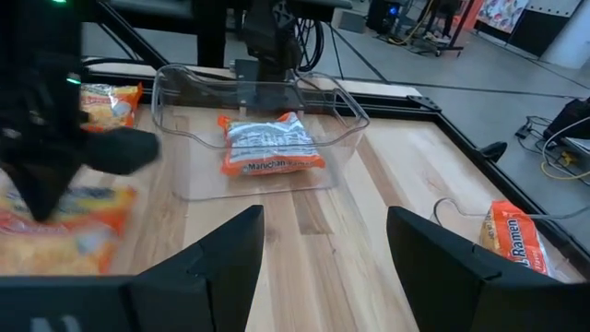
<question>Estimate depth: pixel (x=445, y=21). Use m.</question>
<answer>5.059 metres or so.</answer>
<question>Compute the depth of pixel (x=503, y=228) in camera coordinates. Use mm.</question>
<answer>I'd say 240 millimetres.</answer>
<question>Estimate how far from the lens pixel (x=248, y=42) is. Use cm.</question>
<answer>The camera is 49.1 centimetres from pixel (x=248, y=42).</answer>
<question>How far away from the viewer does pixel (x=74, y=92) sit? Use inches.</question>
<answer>It's 8.5 inches away.</answer>
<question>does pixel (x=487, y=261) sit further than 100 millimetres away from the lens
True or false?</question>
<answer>false</answer>
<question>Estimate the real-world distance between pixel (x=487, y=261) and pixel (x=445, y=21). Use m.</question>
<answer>Somewhere around 6.090 metres.</answer>
